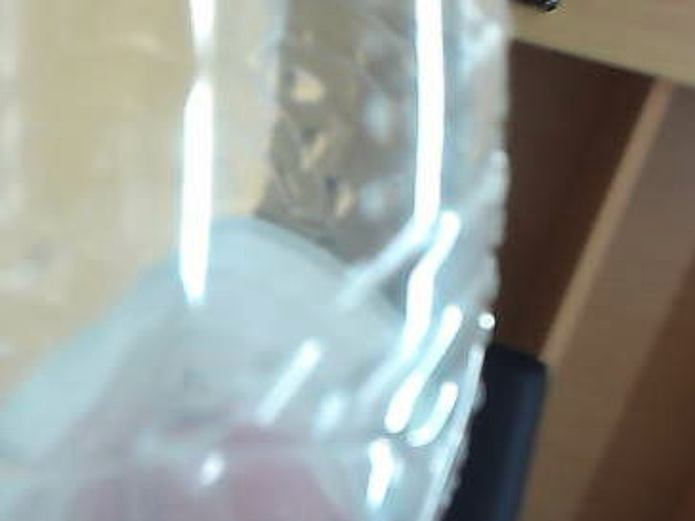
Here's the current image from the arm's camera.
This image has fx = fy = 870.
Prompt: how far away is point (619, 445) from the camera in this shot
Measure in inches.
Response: 76.7 in.

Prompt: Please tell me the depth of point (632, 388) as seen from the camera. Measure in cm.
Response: 189.2 cm.

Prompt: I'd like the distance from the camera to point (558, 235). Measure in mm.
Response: 1624 mm.

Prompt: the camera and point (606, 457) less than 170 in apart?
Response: Yes.

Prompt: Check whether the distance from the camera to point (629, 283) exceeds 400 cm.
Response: No.

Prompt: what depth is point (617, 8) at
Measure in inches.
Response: 50.8 in.

